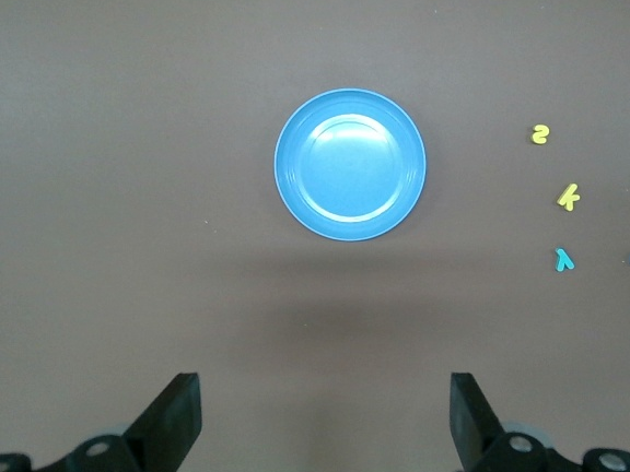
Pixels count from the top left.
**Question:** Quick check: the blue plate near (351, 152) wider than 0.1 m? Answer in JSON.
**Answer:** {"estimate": true}

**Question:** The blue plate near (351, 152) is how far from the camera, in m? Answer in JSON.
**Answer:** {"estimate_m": 0.564}

